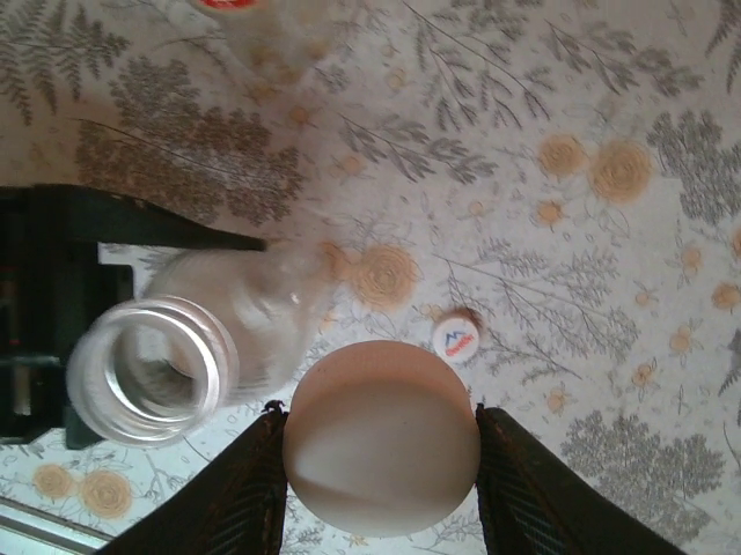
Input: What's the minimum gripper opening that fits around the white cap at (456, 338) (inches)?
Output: About 1.3 in
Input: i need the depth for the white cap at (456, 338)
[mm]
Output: About 302 mm
